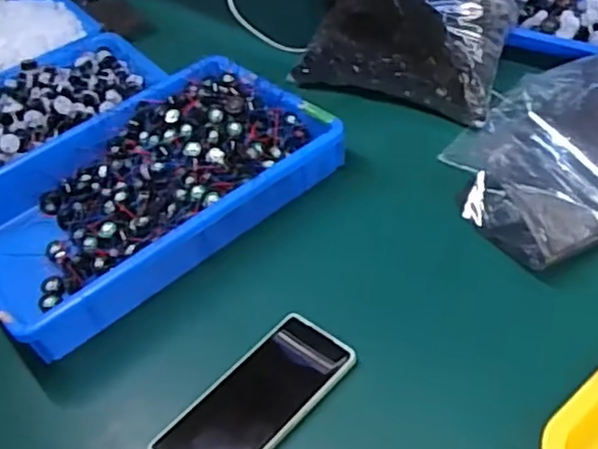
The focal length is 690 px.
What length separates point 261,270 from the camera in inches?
24.06

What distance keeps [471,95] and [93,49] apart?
0.466 metres

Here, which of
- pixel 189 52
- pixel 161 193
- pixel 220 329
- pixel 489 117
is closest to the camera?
pixel 220 329

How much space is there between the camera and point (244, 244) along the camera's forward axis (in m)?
0.632

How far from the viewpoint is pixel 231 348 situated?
1.835 feet

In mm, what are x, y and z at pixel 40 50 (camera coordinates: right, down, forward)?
(-309, -209, 830)

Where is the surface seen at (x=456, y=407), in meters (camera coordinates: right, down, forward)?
(0.114, 0.132, 0.500)

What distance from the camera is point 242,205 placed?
626 millimetres

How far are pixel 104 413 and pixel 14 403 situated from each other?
0.069 m

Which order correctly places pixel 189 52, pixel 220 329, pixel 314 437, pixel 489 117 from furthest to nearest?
1. pixel 189 52
2. pixel 489 117
3. pixel 220 329
4. pixel 314 437

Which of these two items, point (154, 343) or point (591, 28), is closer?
point (154, 343)

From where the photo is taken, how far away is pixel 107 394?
1.817ft

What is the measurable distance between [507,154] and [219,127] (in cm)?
27.2

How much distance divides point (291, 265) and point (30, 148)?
308 millimetres

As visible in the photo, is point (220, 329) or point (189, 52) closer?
point (220, 329)

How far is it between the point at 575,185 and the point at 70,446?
0.468 metres

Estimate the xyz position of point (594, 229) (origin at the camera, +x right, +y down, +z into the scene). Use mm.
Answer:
(252, 4, 581)

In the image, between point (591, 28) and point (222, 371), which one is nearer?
point (222, 371)

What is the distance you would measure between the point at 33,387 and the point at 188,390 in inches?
4.80

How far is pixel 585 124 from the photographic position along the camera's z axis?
2.074 feet

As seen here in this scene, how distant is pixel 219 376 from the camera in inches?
21.64

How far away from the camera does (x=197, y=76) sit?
74.4 centimetres

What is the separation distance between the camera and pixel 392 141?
72.2cm
